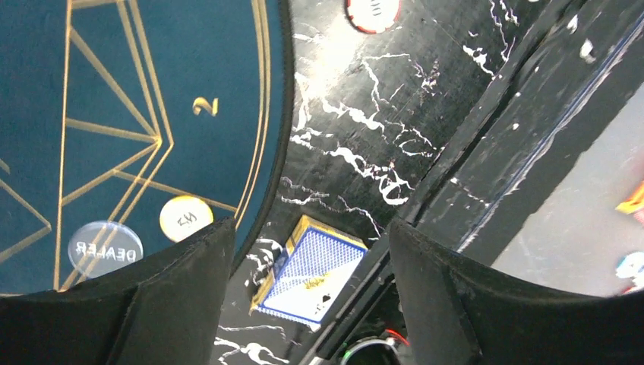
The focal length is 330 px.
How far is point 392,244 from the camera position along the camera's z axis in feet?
0.475

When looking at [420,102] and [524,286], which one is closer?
[524,286]

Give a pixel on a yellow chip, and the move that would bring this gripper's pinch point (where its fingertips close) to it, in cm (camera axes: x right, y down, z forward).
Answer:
(186, 218), offset (-10.0, 0.9, 11.0)

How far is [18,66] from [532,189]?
445mm

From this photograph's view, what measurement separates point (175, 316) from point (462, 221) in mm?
318

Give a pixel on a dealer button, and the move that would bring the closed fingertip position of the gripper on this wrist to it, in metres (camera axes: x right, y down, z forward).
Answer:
[105, 247], offset (-0.162, 0.031, 0.104)

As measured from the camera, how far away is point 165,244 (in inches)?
10.43

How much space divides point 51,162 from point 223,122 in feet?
0.394

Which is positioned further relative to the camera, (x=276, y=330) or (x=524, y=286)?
(x=276, y=330)

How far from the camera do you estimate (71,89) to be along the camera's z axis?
211 millimetres

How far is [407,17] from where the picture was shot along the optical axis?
251mm

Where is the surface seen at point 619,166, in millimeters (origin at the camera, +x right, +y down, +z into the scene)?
(340, -22, 363)

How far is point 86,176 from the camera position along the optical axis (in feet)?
0.764

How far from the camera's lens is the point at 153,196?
249mm

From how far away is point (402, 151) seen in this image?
0.293 m

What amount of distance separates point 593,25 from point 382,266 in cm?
29.9

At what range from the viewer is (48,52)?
0.202 m

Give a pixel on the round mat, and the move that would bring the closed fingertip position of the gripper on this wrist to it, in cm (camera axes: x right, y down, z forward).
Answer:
(114,114), offset (-13.6, -6.6, 7.3)

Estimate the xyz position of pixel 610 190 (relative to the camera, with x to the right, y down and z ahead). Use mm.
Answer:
(341, 6, 375)

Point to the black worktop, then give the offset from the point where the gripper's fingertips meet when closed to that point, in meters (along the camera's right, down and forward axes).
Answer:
(364, 114), offset (0.043, -0.076, 0.123)
